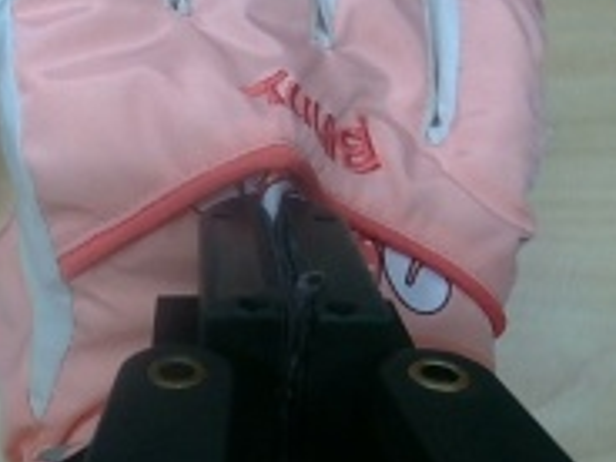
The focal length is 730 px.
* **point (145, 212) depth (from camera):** 0.11 m.
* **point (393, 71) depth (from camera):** 0.14 m.
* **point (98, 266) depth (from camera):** 0.11 m.
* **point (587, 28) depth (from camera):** 0.27 m.
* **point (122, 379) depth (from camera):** 0.07 m.
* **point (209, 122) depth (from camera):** 0.11 m.
